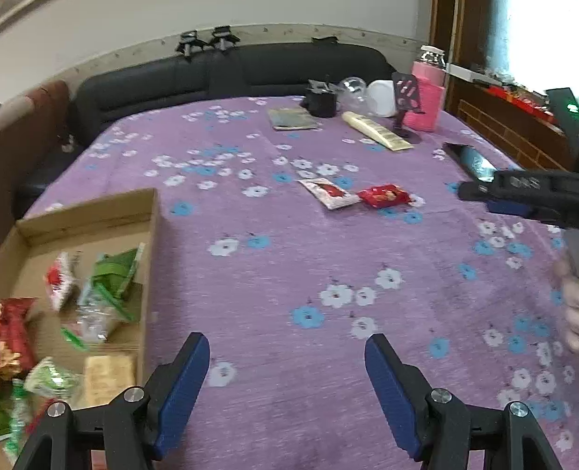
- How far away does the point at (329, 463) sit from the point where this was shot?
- 0.123 m.
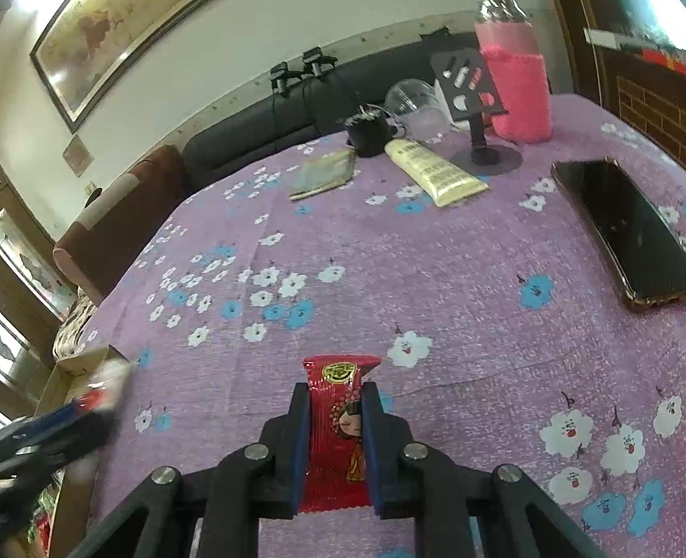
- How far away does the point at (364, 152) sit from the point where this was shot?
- 0.395 m.
